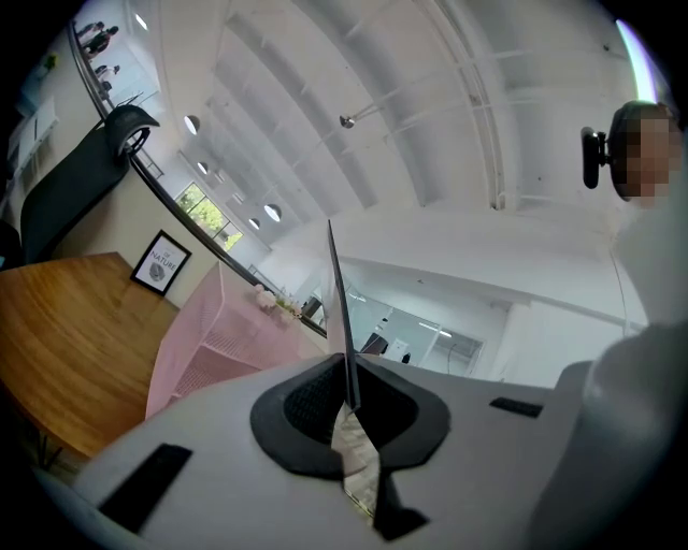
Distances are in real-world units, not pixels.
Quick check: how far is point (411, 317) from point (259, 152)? 5.80 metres.
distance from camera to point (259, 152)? 3.51 metres.
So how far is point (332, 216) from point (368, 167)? 1.90 metres.
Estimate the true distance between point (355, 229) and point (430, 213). 1.51 metres.
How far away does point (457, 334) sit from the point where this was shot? 2.85 metres.
